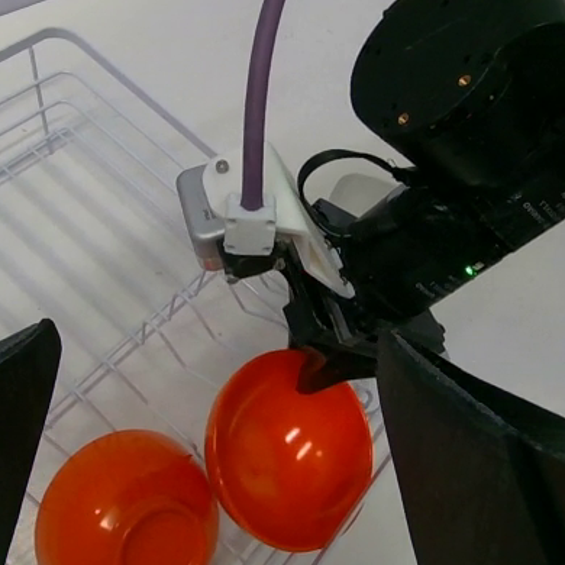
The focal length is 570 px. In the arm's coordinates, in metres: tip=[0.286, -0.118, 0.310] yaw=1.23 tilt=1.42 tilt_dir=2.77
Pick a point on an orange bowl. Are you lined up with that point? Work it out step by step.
Orange bowl: at (126, 529)
Spot straight below the gripper: (159, 482)
Gap right in the image ≈ -0.015 m
Gap up in the image ≈ -0.024 m
Image right, in the arm's axes = (cos(yaw), sin(yaw)) = (cos(1.23), sin(1.23)) = (0.334, 0.942)
Image up, in the arm's axes = (-sin(yaw), cos(yaw)) = (-0.942, 0.334)
Move = gap right * image right + gap up * image up = -0.015 * (0.334, 0.942) + (-0.024) * (-0.942, 0.334) = (0.018, -0.022) m
Target = tip + move = (0.286, -0.118) + (0.018, -0.022) = (0.304, -0.140) m
Length of the move = sqrt(0.018^2 + (-0.022)^2) = 0.028 m
Lined up (within 0.02 m)? 0.028 >= 0.02, so no
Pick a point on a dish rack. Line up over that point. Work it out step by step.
Dish rack: at (0, 200)
Spot straight below the gripper: (159, 482)
Gap right in the image ≈ -0.152 m
Gap up in the image ≈ 0.246 m
Image right, in the arm's axes = (cos(yaw), sin(yaw)) = (cos(1.23), sin(1.23)) = (0.334, 0.942)
Image up, in the arm's axes = (-sin(yaw), cos(yaw)) = (-0.942, 0.334)
Move = gap right * image right + gap up * image up = -0.152 * (0.334, 0.942) + 0.246 * (-0.942, 0.334) = (-0.282, -0.061) m
Target = tip + move = (0.286, -0.118) + (-0.282, -0.061) = (0.004, -0.179) m
Length of the move = sqrt((-0.282)^2 + (-0.061)^2) = 0.289 m
Lined up before moving (within 0.02 m)? 0.289 >= 0.02, so no
